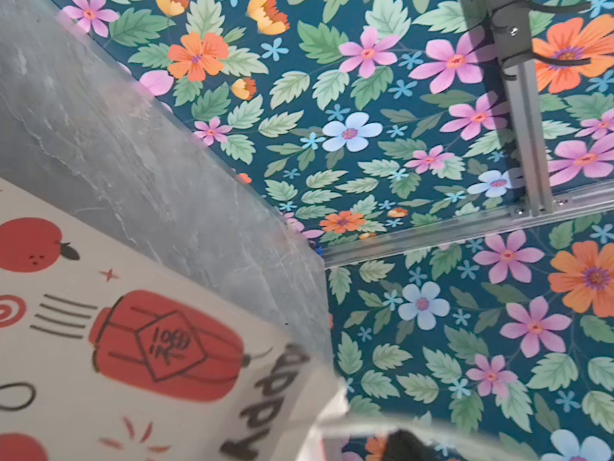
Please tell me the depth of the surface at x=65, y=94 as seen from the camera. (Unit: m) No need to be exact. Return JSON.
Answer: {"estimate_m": 0.41}
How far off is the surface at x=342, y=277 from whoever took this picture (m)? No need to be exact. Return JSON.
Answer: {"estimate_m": 1.04}
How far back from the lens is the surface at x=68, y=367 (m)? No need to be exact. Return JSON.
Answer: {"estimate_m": 0.14}
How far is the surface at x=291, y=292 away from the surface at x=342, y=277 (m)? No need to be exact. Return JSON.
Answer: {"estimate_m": 0.25}
